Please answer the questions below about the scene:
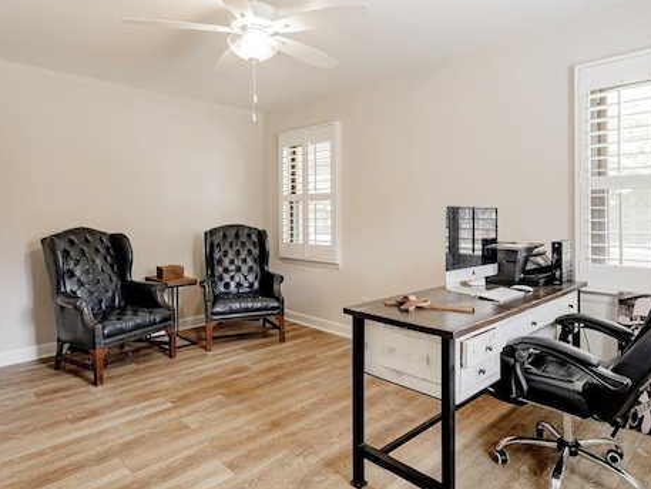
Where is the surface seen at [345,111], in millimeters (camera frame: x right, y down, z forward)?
(213, -1388, 4363)

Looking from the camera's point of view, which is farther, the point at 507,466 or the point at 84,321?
the point at 84,321

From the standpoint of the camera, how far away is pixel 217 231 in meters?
4.65

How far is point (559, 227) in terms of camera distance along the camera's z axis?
2921mm

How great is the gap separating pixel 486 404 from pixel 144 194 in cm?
376

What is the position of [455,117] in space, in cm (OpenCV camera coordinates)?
(109, -107, 347)

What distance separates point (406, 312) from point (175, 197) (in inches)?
140

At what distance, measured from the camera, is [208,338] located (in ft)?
13.2

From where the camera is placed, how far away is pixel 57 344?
12.1 feet

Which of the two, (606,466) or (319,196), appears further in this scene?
(319,196)

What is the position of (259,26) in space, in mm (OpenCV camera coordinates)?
(-365, -1224, 2334)

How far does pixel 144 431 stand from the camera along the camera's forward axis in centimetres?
261

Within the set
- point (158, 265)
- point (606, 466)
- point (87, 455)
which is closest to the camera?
point (606, 466)

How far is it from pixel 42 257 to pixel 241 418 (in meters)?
2.56

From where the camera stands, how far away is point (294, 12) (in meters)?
2.70

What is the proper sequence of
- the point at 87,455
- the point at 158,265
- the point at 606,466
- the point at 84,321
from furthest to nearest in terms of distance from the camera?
the point at 158,265 → the point at 84,321 → the point at 87,455 → the point at 606,466

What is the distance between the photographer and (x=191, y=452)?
2.38 m

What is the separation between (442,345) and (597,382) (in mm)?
708

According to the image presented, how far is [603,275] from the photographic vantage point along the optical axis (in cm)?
273

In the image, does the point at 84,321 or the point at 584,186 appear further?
the point at 84,321

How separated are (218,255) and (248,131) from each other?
169cm

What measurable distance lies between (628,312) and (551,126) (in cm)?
133

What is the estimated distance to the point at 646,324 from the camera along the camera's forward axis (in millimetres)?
1741
